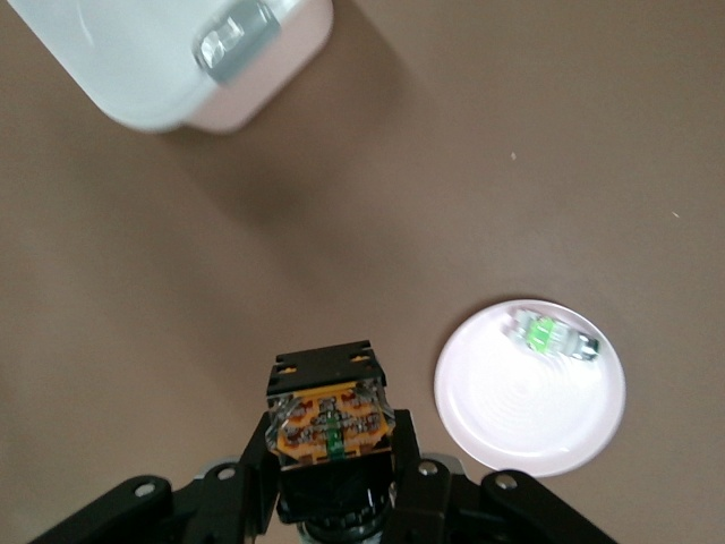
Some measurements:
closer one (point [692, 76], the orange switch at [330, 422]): the orange switch at [330, 422]
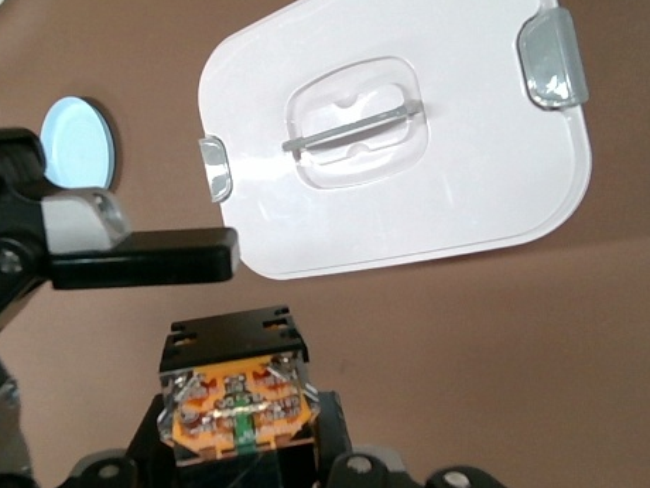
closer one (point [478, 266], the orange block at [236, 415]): the orange block at [236, 415]
